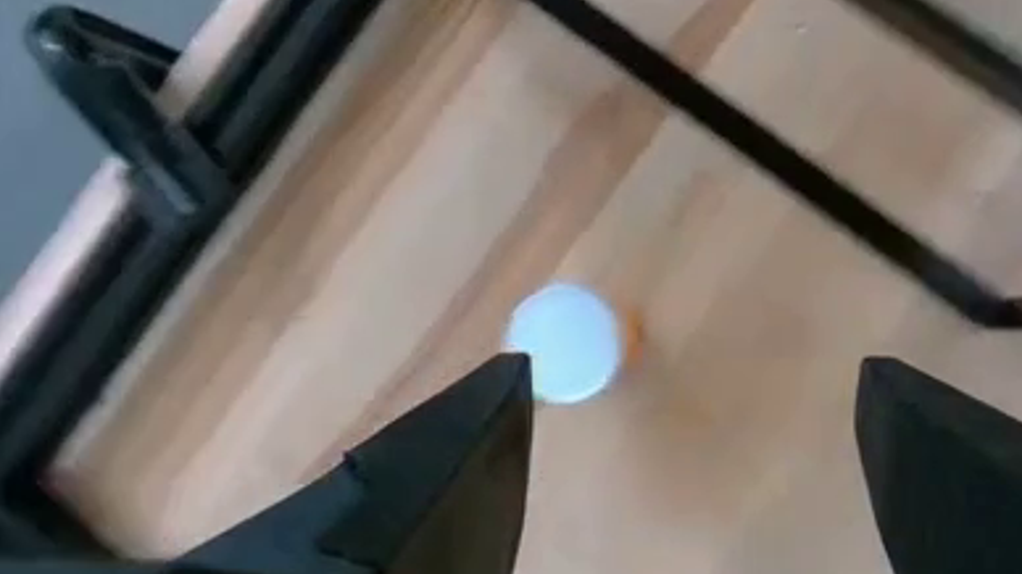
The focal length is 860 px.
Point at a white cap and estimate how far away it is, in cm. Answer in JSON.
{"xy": [564, 330], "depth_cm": 19.1}
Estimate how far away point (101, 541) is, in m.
0.268
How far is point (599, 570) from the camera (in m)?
0.255
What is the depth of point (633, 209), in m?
0.259
